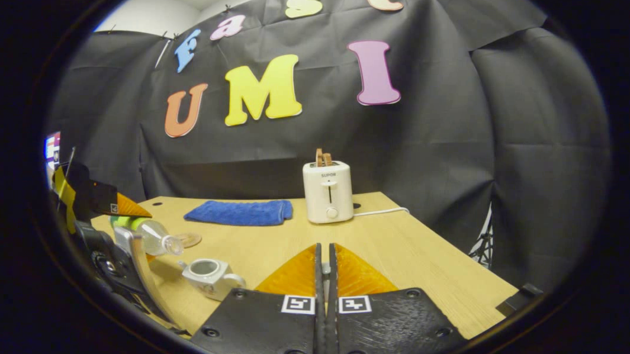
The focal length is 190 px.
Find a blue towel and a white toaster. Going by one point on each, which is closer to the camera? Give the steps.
Blue towel: pixel (229, 213), depth ≈ 51.5 cm
White toaster: pixel (327, 178), depth ≈ 46.5 cm
Depths: 46.5 < 51.5
Closer: white toaster
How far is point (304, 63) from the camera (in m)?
0.68
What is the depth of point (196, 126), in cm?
73.2
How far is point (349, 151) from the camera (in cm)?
68.1
